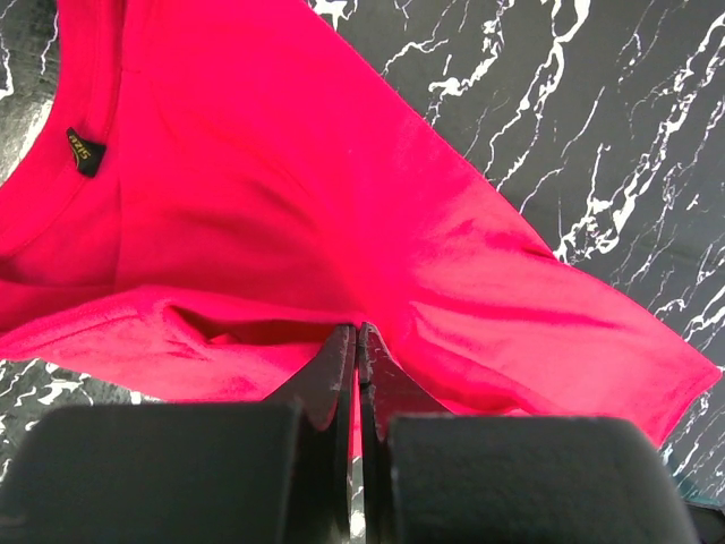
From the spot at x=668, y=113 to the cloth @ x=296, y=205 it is 30 cm.
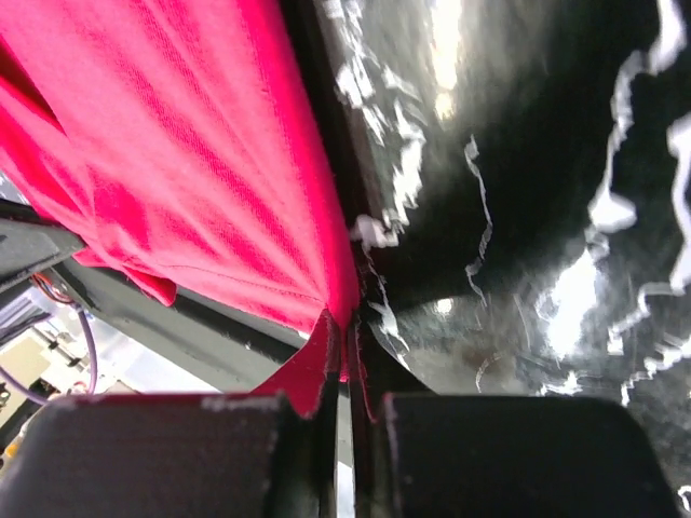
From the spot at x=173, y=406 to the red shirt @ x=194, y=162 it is 11 cm.
